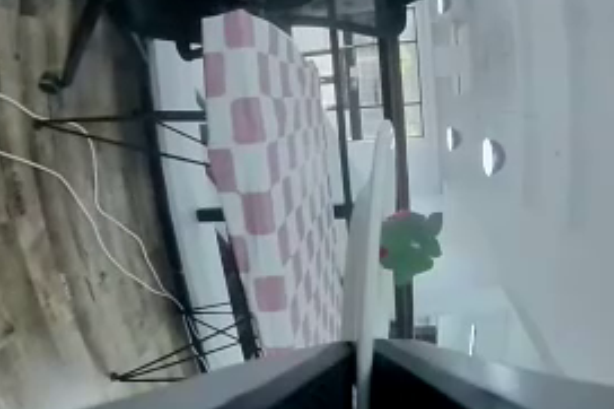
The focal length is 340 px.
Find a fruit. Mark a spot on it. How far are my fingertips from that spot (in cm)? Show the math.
Where the fingertips would meet: at (368, 338), depth ≈ 11.0 cm
Fruit: at (405, 242), depth ≈ 17.5 cm
Ahead = object depth - fingertip depth = 17.5 - 11.0 = 6.5 cm
Right of the fingertips ≈ 2.4 cm
Down from the fingertips ≈ -2.1 cm
Distance = sqrt(ahead^2 + right^2 + down^2) = sqrt(6.5^2 + 2.4^2 + (-2.1)^2) = 7.2 cm
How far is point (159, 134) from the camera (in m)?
1.366
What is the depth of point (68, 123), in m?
0.939
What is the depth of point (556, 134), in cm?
451.8
